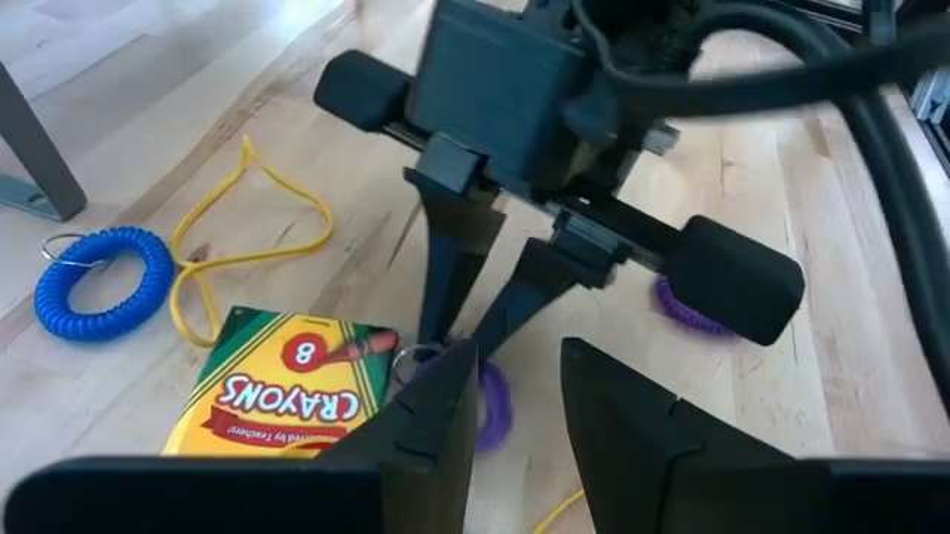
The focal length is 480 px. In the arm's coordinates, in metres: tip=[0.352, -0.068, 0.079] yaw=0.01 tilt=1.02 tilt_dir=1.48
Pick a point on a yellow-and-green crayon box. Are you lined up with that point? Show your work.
Yellow-and-green crayon box: pixel (294, 373)
Going straight down, the gripper lands at: (464, 473)
Gap right in the picture ≈ -0.069 m
Gap up in the picture ≈ 0.031 m
Picture right, in the arm's axes = (cos(yaw), sin(yaw)) = (cos(0.01), sin(0.01)) = (1.000, 0.010)
Picture up, in the arm's axes = (-sin(yaw), cos(yaw)) = (-0.010, 1.000)
Move = gap right × picture right + gap up × picture up = -0.069 × (1.000, 0.010) + 0.031 × (-0.010, 1.000) = (-0.069, 0.030) m
New position = tip + move = (0.352, -0.068) + (-0.069, 0.030) = (0.283, -0.038) m
Distance to move = √((-0.069)² + 0.030²) = 0.075 m
Lined up (within 0.02 m)? 0.075 ≥ 0.02, so no
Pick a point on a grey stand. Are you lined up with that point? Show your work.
Grey stand: pixel (51, 199)
Going straight down, the gripper lands at: (464, 473)
Gap right in the picture ≈ -0.191 m
Gap up in the picture ≈ 0.104 m
Picture right, in the arm's axes = (cos(yaw), sin(yaw)) = (cos(0.01), sin(0.01)) = (1.000, 0.010)
Picture up, in the arm's axes = (-sin(yaw), cos(yaw)) = (-0.010, 1.000)
Move = gap right × picture right + gap up × picture up = -0.191 × (1.000, 0.010) + 0.104 × (-0.010, 1.000) = (-0.192, 0.102) m
New position = tip + move = (0.352, -0.068) + (-0.192, 0.102) = (0.160, 0.034) m
Distance to move = √((-0.192)² + 0.102²) = 0.217 m
Lined up (within 0.02 m)? 0.217 ≥ 0.02, so no
